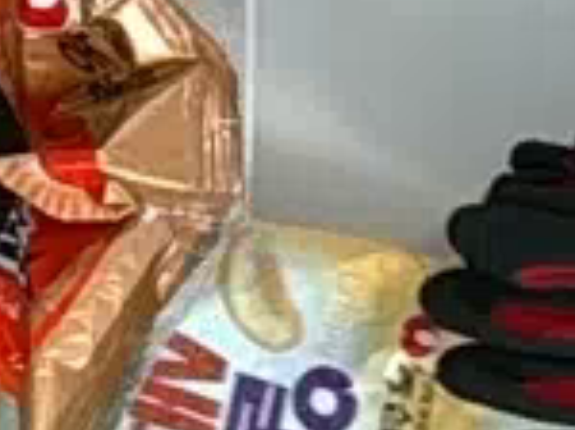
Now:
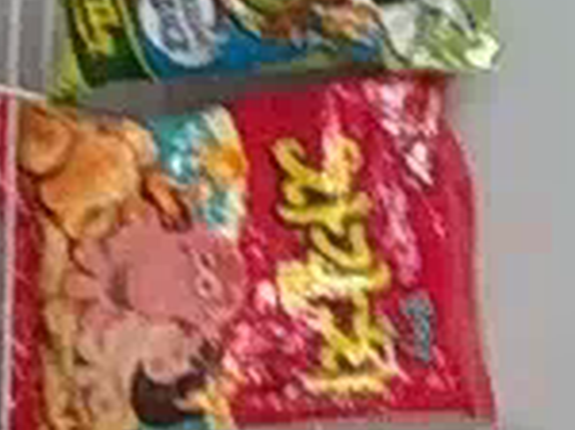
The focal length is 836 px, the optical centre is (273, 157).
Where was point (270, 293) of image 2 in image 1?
out of view
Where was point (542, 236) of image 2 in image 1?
out of view
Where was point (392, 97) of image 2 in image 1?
out of view
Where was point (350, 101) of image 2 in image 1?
out of view
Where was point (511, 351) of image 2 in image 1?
out of view
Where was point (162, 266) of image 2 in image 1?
out of view
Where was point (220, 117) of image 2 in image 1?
out of view
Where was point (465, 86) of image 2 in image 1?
out of view
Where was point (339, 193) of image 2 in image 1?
out of view
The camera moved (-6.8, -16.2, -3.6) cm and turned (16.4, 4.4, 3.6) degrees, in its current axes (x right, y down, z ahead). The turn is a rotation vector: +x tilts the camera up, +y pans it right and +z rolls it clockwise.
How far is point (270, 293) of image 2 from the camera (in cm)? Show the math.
In image 1: out of view, so can't triangulate
Estimated depth ≈ 38.2 cm
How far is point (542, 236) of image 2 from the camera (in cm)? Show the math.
In image 1: out of view, so can't triangulate
Estimated depth ≈ 41.6 cm
